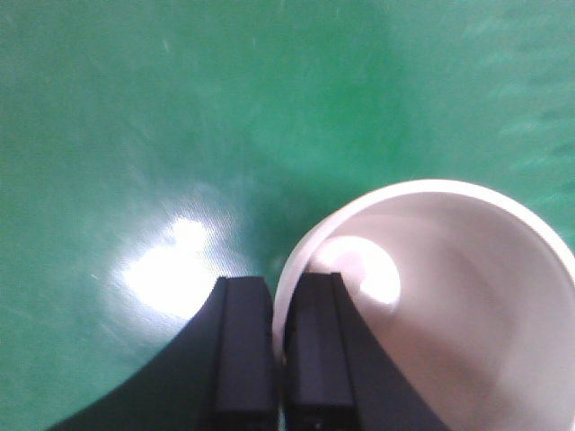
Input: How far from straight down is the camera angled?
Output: about 7 degrees
